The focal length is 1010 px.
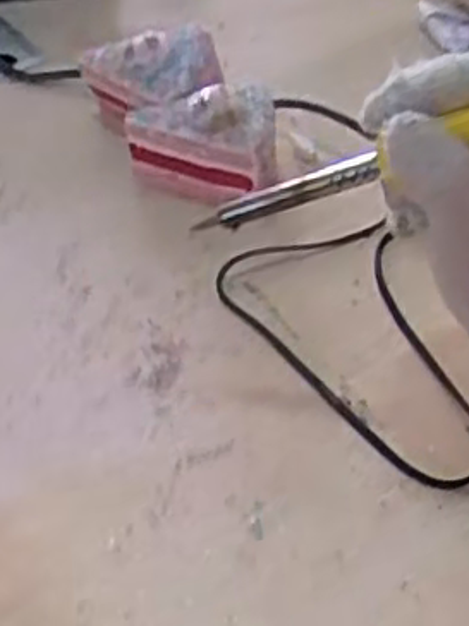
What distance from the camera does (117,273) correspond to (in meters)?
0.60

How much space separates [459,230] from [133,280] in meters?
0.25

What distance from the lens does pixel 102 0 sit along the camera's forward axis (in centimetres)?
83.5

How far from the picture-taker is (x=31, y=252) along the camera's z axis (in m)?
0.63

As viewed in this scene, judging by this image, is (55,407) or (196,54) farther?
(196,54)

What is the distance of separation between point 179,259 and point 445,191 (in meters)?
0.24

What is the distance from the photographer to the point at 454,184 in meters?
0.39

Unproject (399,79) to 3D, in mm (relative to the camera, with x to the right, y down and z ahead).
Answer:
(66, -92, 405)

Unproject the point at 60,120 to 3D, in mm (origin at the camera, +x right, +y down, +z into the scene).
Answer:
(-119, -132, 725)

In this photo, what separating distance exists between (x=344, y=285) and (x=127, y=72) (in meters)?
0.19

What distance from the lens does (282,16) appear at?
2.616 feet

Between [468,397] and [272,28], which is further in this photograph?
[272,28]

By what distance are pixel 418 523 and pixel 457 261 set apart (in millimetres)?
138

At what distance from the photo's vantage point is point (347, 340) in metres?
0.55

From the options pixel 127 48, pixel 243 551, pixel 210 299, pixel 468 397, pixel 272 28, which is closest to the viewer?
pixel 243 551

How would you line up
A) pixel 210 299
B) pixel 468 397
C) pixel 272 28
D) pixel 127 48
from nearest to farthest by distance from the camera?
pixel 468 397 < pixel 210 299 < pixel 127 48 < pixel 272 28

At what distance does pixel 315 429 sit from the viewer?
0.51 meters

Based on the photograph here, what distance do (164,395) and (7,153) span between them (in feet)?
0.80

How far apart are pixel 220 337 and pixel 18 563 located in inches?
6.52

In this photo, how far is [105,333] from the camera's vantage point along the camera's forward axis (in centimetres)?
57.0

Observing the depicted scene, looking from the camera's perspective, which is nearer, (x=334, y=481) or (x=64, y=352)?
(x=334, y=481)

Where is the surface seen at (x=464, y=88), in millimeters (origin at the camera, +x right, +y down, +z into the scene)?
(90, -88, 398)

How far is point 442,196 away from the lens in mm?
386
